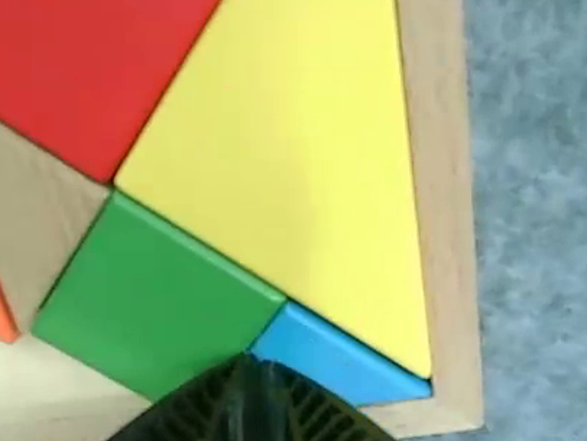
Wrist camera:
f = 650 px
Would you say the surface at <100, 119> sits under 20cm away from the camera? yes
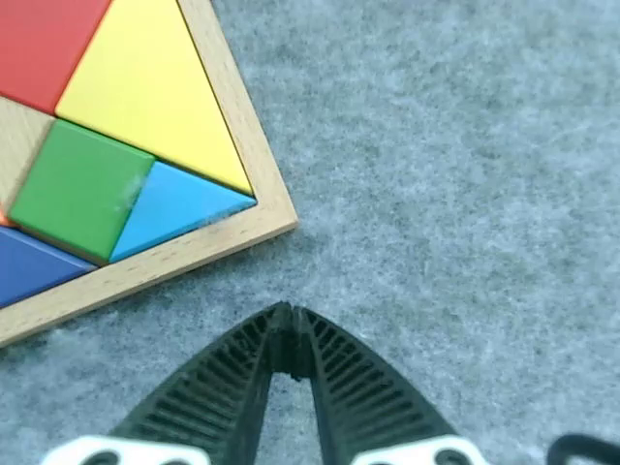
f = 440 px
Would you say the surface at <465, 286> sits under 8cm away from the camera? no
